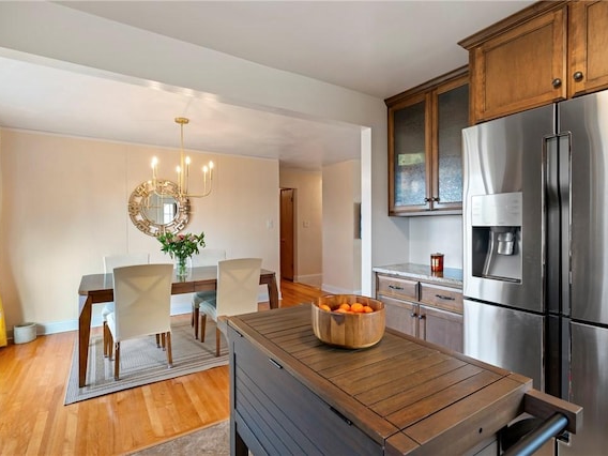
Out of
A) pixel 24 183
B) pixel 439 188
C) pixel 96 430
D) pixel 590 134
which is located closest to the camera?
pixel 590 134

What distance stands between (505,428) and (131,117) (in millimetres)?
3630

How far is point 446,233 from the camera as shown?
2799 mm

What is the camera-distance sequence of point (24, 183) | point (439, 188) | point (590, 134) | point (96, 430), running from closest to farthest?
point (590, 134) < point (96, 430) < point (439, 188) < point (24, 183)

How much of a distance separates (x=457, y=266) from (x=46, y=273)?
14.7ft

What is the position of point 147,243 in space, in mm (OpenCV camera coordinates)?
(-2141, 211, 4392)

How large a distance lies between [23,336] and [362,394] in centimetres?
427

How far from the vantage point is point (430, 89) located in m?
2.53

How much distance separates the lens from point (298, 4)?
1.58 m

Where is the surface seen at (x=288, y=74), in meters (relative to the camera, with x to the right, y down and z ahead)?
(-0.11, -1.09, 2.28)

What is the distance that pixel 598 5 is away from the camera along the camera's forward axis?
1.44 m

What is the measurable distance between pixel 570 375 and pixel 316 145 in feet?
11.9

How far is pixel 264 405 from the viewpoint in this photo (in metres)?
1.13

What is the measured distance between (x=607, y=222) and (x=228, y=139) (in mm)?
3691

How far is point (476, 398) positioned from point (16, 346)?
4.46 metres

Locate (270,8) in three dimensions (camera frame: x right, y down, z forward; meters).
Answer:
(-0.17, -1.10, 1.61)

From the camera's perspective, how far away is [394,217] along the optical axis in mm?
2951

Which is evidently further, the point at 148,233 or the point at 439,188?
the point at 148,233

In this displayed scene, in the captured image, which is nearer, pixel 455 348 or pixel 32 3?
pixel 32 3

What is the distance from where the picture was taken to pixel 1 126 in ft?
11.5

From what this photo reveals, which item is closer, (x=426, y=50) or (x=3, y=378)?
(x=426, y=50)

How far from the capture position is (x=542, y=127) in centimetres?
160

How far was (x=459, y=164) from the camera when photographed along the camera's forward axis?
2.36m
